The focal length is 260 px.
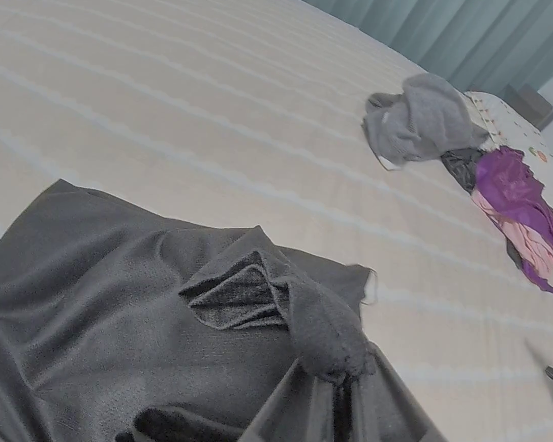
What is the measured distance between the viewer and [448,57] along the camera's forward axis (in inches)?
42.58

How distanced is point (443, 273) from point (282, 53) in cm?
51.2

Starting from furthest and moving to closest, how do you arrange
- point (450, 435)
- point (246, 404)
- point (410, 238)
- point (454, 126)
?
point (454, 126) > point (410, 238) > point (450, 435) > point (246, 404)

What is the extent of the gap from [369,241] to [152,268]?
0.686ft

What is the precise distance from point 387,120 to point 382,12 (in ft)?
4.019

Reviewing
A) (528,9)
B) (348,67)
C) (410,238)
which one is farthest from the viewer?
(528,9)

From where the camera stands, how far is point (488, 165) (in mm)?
392

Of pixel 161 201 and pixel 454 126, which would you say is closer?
pixel 161 201

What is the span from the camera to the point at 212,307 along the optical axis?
0.531ft

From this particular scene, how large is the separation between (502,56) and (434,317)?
5.344 feet

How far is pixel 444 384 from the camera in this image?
19.6cm

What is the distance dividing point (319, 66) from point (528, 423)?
0.708m

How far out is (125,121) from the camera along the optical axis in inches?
10.76

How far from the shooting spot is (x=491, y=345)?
0.754 ft

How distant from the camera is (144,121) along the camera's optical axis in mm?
281

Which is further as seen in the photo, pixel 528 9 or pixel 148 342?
pixel 528 9

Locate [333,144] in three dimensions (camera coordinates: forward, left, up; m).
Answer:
(0.355, -0.077, 0.107)

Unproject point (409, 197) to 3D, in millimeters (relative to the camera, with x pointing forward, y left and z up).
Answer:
(342, -188, 34)

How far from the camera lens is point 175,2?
20.05 inches

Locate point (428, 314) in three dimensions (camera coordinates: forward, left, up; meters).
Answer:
(0.237, -0.154, -0.102)

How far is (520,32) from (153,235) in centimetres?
178.1

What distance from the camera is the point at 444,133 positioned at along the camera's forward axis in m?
0.384

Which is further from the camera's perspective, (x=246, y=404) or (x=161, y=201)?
(x=161, y=201)
